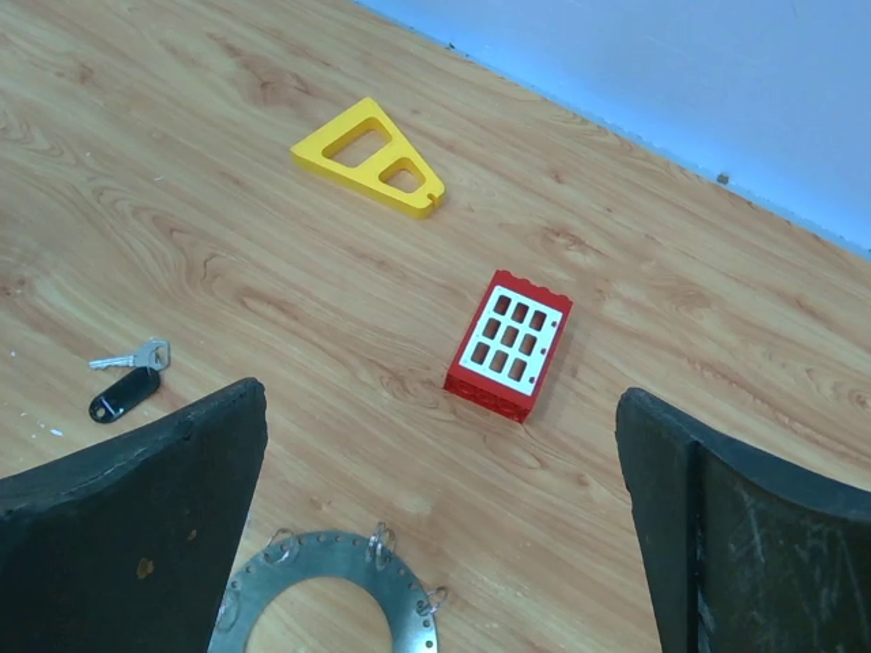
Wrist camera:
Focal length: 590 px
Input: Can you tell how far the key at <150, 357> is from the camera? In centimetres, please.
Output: 41.0 cm, roughly.
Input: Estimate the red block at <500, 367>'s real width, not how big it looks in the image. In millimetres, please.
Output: About 62 mm across.
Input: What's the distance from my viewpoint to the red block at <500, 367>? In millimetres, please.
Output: About 410 mm from the camera.
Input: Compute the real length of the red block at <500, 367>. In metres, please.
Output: Looks like 0.102 m.
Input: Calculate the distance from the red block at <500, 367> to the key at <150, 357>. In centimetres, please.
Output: 24.7 cm
